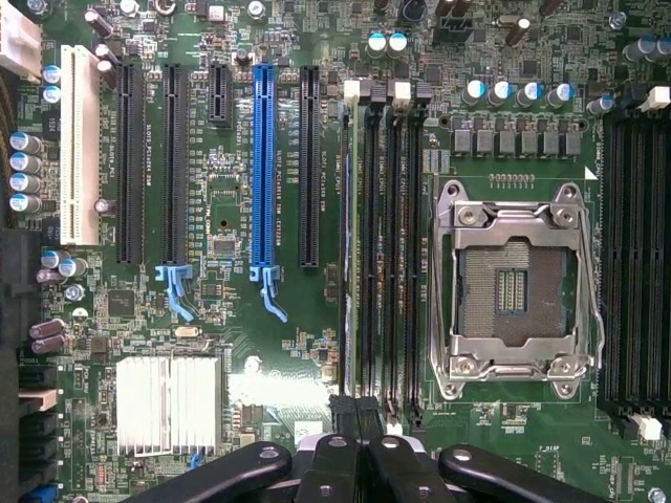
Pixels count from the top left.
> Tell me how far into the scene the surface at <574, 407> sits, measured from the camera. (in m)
0.197 meters.
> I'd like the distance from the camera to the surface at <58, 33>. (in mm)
189 millimeters.
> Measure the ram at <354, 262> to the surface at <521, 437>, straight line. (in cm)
11.8 centimeters.
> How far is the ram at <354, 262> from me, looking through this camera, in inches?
7.2 inches.
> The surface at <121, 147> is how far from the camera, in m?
0.184 meters.
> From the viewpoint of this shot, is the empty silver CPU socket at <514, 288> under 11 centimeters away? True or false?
False.
